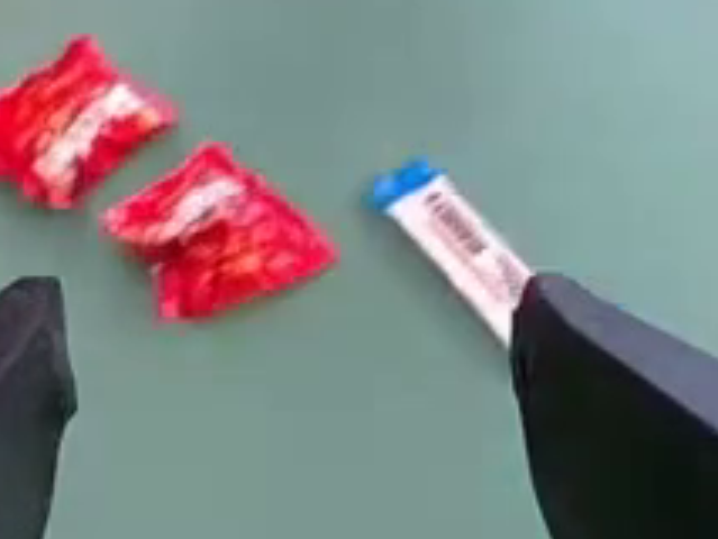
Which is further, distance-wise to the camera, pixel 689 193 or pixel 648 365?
pixel 689 193

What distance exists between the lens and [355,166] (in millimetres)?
467

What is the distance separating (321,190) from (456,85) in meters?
0.09

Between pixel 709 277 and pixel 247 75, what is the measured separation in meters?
0.21

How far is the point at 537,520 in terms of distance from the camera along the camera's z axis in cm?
40.8

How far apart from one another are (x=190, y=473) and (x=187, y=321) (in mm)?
59

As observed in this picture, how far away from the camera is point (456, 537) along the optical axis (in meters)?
0.40

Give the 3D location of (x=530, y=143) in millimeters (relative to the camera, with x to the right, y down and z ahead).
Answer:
(73, -56, 490)

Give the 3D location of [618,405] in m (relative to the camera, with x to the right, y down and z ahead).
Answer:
(0.020, 0.010, 0.090)

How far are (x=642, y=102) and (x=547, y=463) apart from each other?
0.43m

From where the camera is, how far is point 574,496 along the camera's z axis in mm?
98

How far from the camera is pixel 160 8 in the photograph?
49.1 cm

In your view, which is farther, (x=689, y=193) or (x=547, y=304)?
(x=689, y=193)

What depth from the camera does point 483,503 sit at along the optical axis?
40.7cm

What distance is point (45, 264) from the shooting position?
418 millimetres

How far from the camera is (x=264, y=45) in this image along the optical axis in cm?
49.1

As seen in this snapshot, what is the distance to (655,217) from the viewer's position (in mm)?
483

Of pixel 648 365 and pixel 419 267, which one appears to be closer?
pixel 648 365

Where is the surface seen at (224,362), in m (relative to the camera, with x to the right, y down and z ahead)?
(-0.052, 0.034, 0.414)

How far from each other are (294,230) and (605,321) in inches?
13.63

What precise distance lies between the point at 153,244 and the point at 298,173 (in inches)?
2.97
